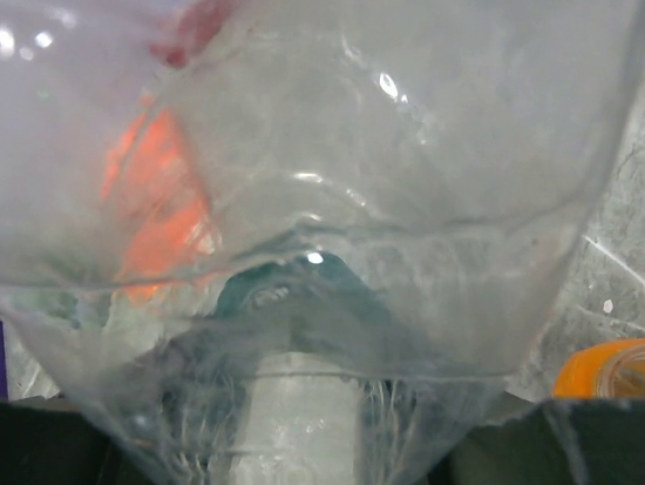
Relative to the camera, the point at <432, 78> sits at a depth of 49.6 cm.
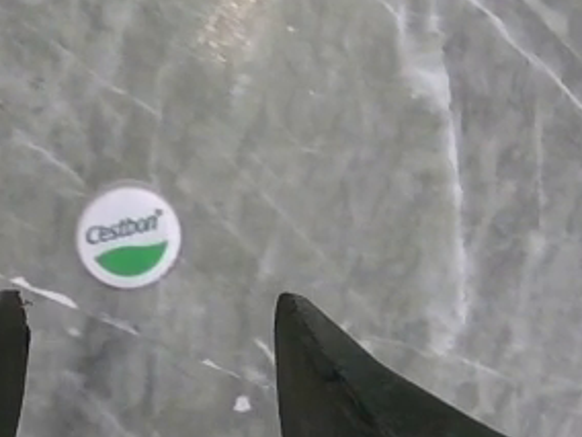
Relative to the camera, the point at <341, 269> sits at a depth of 26.9 cm.
